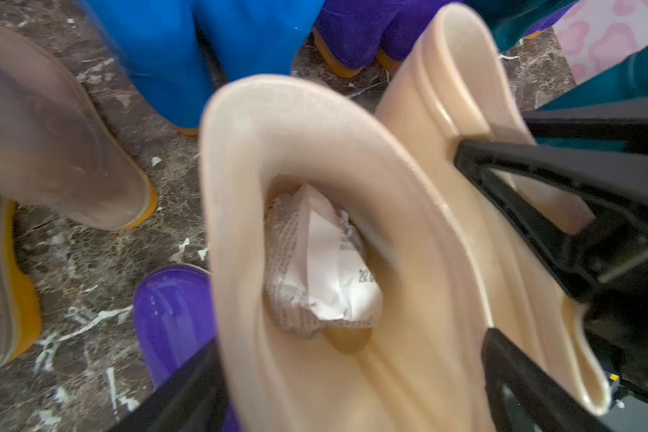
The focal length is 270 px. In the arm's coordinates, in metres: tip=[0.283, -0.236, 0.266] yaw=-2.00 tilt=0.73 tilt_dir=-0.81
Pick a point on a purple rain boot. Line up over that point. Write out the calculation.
Purple rain boot: pixel (173, 301)
Spot straight below the gripper: (291, 274)
Error right in the image ≈ -0.113 m
Error up in the image ≈ -0.015 m
Image right, in the arm's axes = (cos(yaw), sin(yaw)) = (cos(-2.00), sin(-2.00)) = (-0.416, -0.909)
Image up, in the arm's axes = (-sin(yaw), cos(yaw)) = (0.909, -0.416)
Move = error right × image right + error up × image up = -0.113 × (-0.416, -0.909) + (-0.015) × (0.909, -0.416) = (0.033, 0.109) m
Target = tip + move = (0.283, -0.236) + (0.033, 0.109) = (0.316, -0.127) m
Length of the move = √(0.033² + 0.109²) = 0.114 m
Already lined up (within 0.02 m)? 0.114 ≥ 0.02, so no
